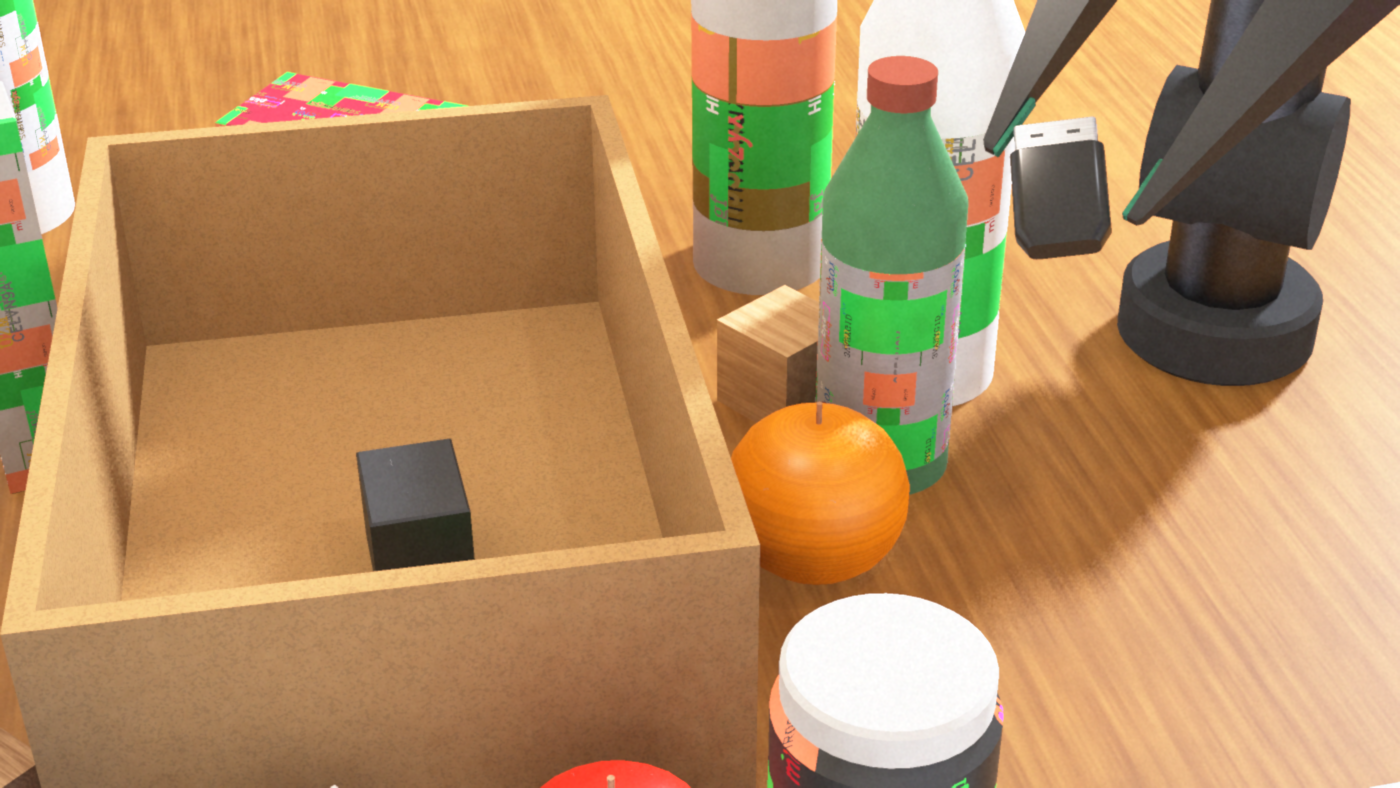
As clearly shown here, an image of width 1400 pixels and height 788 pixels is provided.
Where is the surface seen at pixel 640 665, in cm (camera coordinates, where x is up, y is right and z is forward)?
(-9.9, -2.2, 71.0)

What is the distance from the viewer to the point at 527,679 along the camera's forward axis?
704 mm

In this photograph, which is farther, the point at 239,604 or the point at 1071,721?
the point at 1071,721

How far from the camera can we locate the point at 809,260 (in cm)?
106.6

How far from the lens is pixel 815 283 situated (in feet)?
3.530

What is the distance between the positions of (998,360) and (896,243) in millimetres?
194

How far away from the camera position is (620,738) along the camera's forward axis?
0.728 meters

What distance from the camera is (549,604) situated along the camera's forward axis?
2.252ft

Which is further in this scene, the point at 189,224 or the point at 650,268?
the point at 189,224

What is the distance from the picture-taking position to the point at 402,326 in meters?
1.035

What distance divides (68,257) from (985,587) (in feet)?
1.416

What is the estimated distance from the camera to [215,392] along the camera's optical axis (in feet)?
3.224

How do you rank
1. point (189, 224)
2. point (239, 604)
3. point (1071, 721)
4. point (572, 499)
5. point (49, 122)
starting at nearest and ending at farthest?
point (239, 604) → point (1071, 721) → point (572, 499) → point (189, 224) → point (49, 122)

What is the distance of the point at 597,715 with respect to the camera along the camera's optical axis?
2.361 feet

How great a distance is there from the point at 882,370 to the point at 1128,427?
0.518 feet

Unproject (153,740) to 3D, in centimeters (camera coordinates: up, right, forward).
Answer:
(-12.3, -19.4, 68.8)

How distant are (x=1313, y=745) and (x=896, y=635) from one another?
257mm
